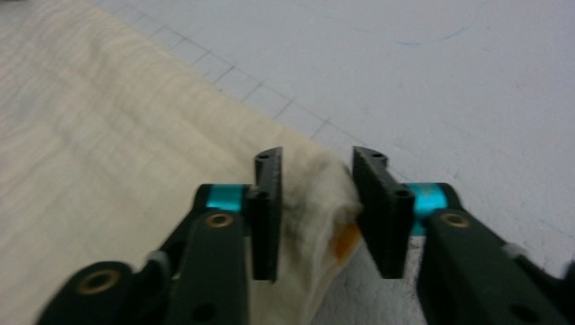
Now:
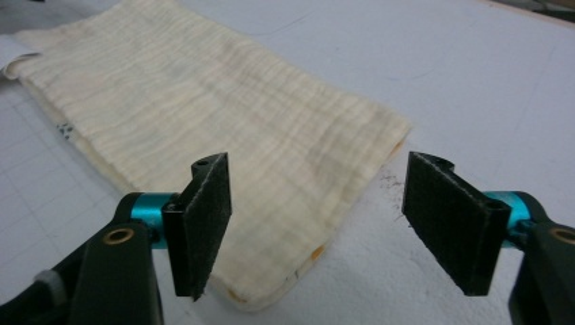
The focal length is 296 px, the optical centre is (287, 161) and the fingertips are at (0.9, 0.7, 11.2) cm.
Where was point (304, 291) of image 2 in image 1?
out of view
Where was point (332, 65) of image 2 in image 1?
[316, 30]
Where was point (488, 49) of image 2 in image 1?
out of view
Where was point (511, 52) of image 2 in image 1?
out of view
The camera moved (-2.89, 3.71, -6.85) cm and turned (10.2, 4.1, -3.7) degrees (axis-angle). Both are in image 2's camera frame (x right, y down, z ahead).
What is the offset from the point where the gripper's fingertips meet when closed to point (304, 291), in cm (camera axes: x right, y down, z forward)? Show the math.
Match in image 1: out of view, so can't triangulate
Estimated depth: about 12.8 cm
Right of the camera = (x - centre x) * depth / focal length = (304 - 287) * 12.8 / 296 = 0.7 cm
Down from the camera = (y - centre y) * depth / focal length = (291 - 161) * 12.8 / 296 = 5.6 cm
From the fingertips = (right, down, depth) - fingertips = (0.7, 5.6, 12.8) - (0.9, 0.7, 11.2) = (-0.2, 4.9, 1.6) cm
Would closing now pinch that exact spot? no
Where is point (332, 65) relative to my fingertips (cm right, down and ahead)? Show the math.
Match in image 1: (316, 30)
Lens distortion: small
With the camera's turn undone = (316, 30) rotated by (-10.2, -4.1, 3.7) degrees = (300, 91)
Disparity in x = 300 - 332 = -32 px
Pixels from centre = 300 - 287 = 13 px
Depth = (focal length * move right - pixels from centre * move ahead) / disparity = (296 * (-2.89) - 13 * (-6.85)) / (-32) = (-855.44 - (-89.05)) / (-32) = -766.39 / (-32) = 23.9 cm
Right of the camera = (x - centre x) * depth / focal length = (332 - 287) * 23.9 / 296 = 3.6 cm
Down from the camera = (y - centre y) * depth / focal length = (65 - 161) * 23.9 / 296 = -7.8 cm
From the fingertips = (right, down, depth) - fingertips = (3.6, -7.8, 23.9) - (0.9, 0.7, 11.2) = (2.7, -8.5, 12.7) cm
Would closing now pinch that exact spot? no
